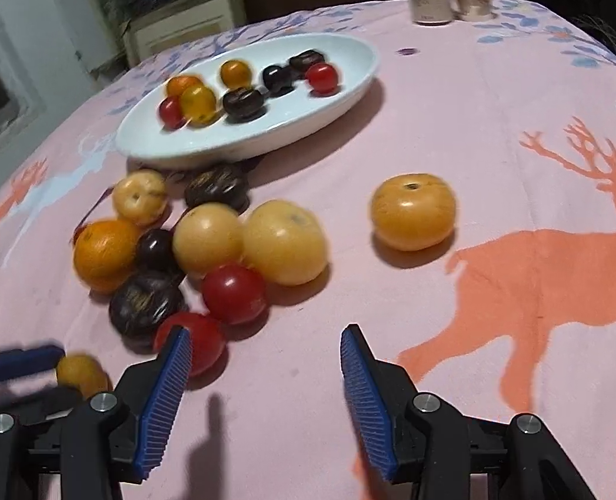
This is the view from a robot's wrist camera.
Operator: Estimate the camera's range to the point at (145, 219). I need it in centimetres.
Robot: approx. 23.2 centimetres
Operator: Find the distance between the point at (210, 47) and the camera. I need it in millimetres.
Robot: approx. 595 millimetres
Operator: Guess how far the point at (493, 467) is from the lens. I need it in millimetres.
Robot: approx. 67 millimetres
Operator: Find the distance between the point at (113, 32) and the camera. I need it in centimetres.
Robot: approx. 135.1 centimetres
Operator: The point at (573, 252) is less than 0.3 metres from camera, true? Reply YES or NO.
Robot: YES
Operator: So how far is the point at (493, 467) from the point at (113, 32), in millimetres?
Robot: approx. 1964 millimetres
